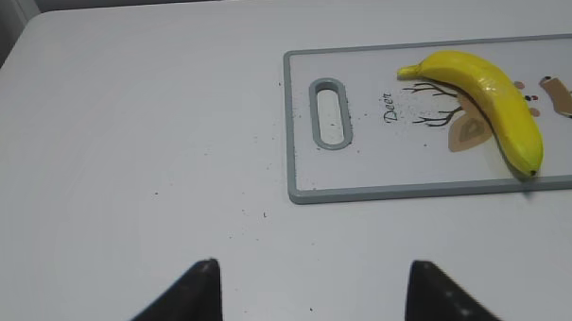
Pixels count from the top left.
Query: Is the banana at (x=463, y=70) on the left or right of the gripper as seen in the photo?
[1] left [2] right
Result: [2] right
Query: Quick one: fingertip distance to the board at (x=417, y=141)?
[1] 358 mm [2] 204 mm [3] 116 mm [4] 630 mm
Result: [1] 358 mm
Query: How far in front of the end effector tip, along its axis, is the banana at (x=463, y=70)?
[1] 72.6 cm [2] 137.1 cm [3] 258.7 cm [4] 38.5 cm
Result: [4] 38.5 cm
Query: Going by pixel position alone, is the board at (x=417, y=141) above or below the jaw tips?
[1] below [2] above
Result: [2] above
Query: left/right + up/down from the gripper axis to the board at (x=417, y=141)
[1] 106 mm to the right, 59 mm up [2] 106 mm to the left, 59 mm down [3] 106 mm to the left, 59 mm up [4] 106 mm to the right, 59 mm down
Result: [4] 106 mm to the right, 59 mm down
